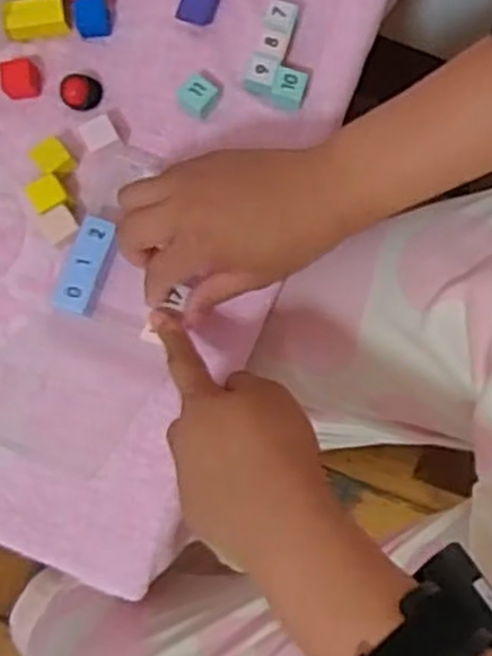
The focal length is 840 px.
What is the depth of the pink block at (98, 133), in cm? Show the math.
Edge pixels: (80, 140), (114, 125)
Real size ≈ 2.5 cm
Apparent size = √((114 - 80)² + (140 - 125)²) = 37 px
Distance from the camera = focal length · real size / apparent size = 840 · 2.5 / 37 = 56.8 cm
